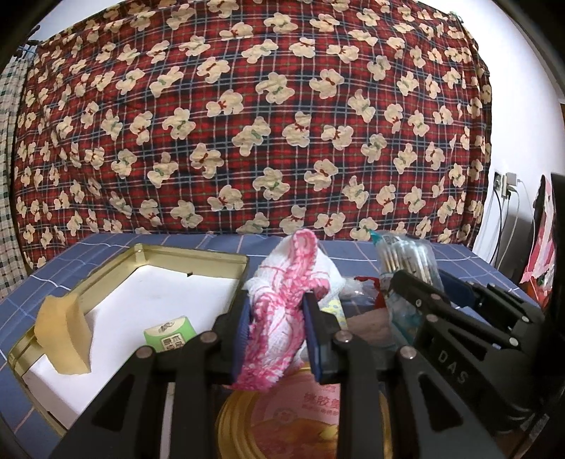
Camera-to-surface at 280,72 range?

~0.338 meters

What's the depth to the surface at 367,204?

~0.491 meters

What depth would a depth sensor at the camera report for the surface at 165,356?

~0.067 meters

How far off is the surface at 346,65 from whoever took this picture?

~0.332 meters

